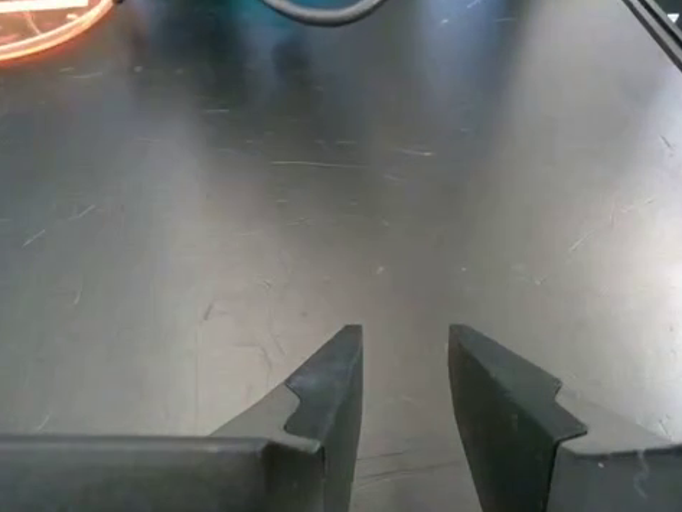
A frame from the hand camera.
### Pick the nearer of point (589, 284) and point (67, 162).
point (589, 284)

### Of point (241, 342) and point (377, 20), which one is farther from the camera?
point (377, 20)

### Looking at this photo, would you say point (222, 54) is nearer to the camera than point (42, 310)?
no

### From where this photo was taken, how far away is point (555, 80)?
28 centimetres

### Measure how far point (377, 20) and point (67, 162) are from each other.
21 centimetres

